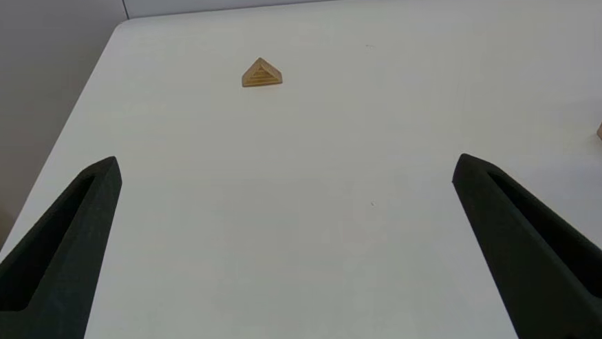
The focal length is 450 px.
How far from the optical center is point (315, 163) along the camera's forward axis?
429 mm

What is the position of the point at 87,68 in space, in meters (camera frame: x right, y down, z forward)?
(-0.372, -0.175, 0.746)

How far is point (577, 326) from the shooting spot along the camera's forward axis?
79mm

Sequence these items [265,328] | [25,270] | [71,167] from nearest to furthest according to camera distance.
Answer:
1. [25,270]
2. [265,328]
3. [71,167]

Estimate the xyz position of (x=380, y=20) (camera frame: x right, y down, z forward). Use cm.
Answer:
(11.1, -21.0, 64.9)

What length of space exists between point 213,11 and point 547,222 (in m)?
0.684

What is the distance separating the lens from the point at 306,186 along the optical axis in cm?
40.7

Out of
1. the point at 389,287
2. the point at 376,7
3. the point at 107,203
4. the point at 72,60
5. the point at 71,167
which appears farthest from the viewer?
the point at 72,60

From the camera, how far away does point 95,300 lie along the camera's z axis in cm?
32.0

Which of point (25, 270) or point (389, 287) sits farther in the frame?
point (389, 287)

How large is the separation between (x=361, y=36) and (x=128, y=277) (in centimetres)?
44.0

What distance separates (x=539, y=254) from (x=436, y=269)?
261 mm

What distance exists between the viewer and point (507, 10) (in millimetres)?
656

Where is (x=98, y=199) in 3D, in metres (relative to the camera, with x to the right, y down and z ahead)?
(-0.045, 0.007, 0.095)

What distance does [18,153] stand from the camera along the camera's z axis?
859 mm

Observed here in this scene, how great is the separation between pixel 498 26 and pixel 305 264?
46.2 centimetres

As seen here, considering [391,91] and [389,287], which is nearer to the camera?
[389,287]

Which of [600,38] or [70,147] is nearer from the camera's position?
[70,147]

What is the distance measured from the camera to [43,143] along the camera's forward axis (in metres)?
0.846

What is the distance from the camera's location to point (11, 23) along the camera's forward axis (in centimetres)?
68.0

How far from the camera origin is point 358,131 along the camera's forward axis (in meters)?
0.462

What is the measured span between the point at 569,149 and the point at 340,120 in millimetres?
214

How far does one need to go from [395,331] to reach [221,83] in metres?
0.360
